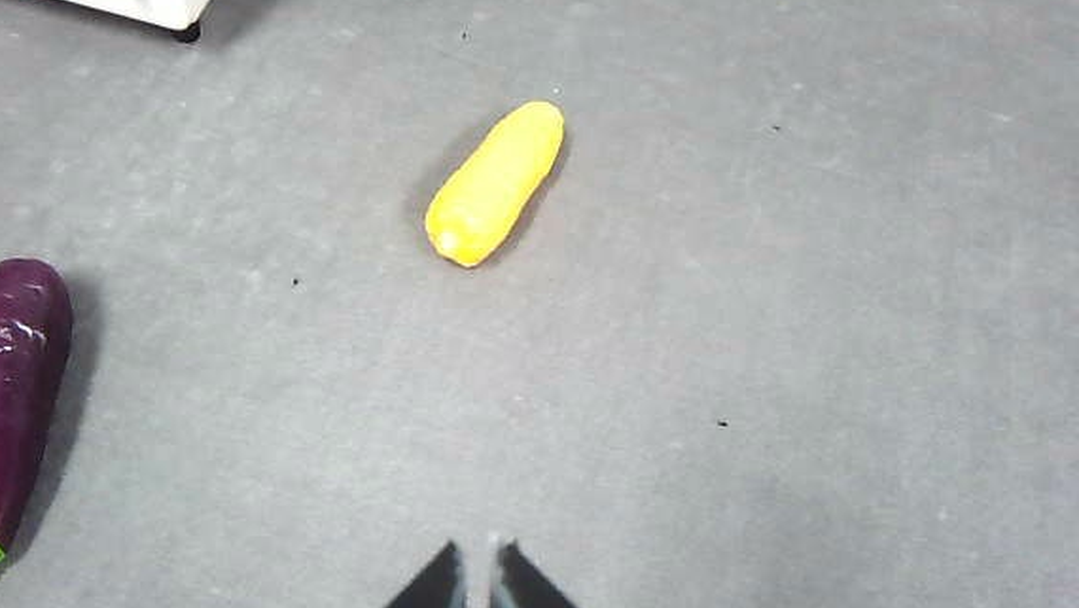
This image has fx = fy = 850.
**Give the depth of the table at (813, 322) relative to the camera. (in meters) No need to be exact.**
Roughly 0.51 meters.

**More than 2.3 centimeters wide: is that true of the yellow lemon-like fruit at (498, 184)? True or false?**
True.

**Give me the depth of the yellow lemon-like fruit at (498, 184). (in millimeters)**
Roughly 478 millimeters.

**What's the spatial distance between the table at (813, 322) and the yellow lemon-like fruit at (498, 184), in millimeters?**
Roughly 204 millimeters.

